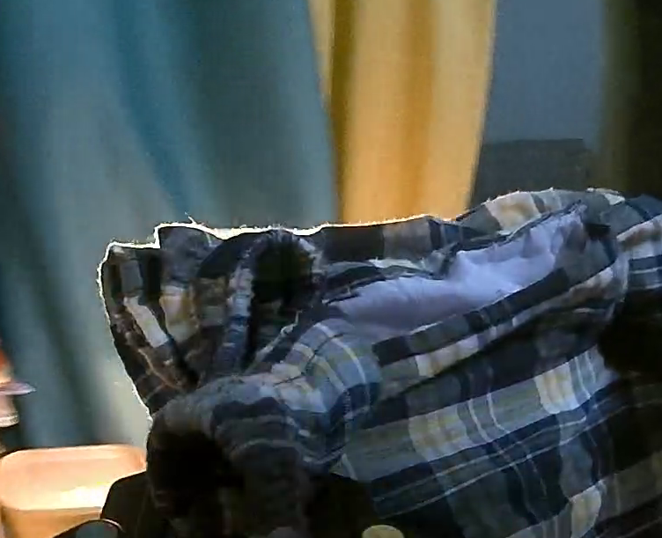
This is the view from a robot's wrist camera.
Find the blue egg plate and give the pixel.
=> blue egg plate not found
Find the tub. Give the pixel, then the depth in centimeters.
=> <61, 490>, 44.0 cm
